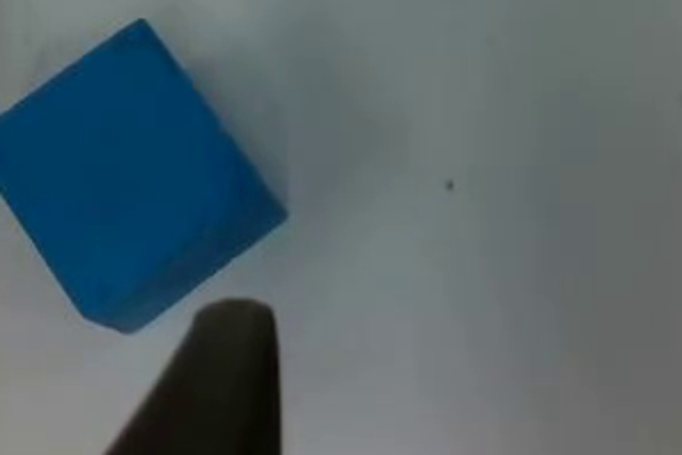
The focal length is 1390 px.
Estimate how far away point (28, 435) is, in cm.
34.2
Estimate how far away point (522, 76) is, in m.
0.359
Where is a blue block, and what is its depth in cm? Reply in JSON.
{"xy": [129, 201], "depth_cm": 30.6}
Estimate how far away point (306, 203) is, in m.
0.354
